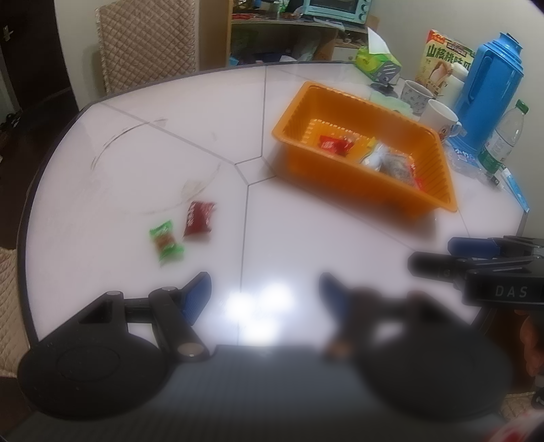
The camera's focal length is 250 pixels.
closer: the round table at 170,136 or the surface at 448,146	round table at 170,136
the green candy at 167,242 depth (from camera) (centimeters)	25.8
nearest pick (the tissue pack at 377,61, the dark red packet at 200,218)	dark red packet
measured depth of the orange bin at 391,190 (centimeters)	30.6
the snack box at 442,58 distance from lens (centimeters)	50.1
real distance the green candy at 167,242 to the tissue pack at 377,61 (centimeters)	74.2
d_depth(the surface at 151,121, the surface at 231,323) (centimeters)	17.3
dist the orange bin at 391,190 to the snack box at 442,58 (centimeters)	59.2
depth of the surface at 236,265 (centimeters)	27.0
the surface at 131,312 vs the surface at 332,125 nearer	surface at 131,312
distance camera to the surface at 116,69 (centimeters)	82.0
